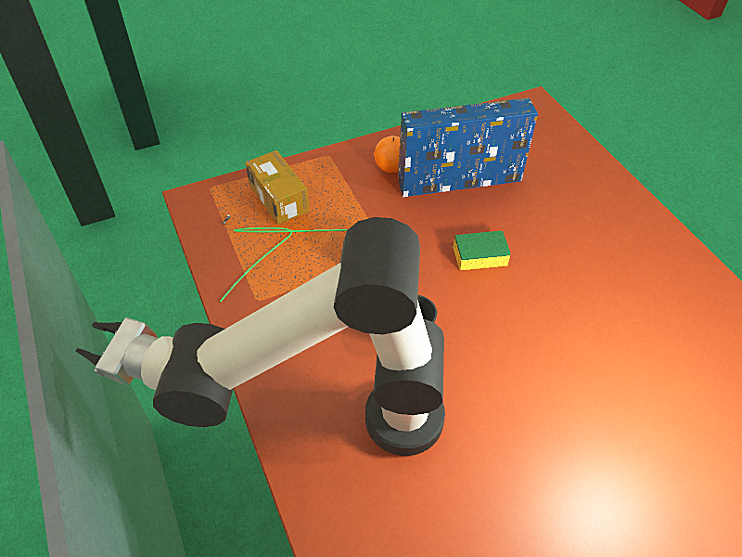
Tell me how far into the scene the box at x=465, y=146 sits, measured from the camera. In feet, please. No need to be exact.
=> Its depth is about 5 ft.
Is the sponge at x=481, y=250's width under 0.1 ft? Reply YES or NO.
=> NO
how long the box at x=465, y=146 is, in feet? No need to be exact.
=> Roughly 1 ft.
